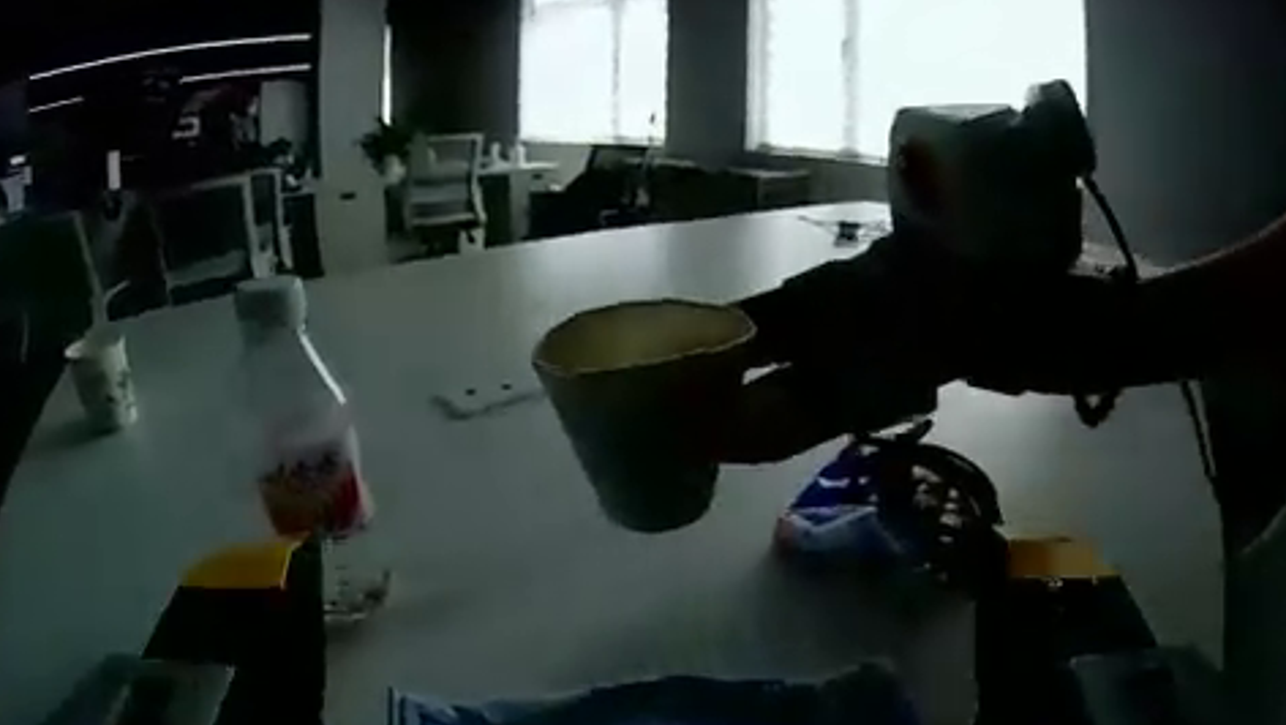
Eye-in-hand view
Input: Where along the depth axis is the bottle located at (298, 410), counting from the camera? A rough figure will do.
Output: 8 in
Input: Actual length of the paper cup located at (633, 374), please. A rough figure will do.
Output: 3 in
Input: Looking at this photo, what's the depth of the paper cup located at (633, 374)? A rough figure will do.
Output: 7 in
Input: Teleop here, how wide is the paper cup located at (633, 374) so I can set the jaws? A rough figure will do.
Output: 2 in
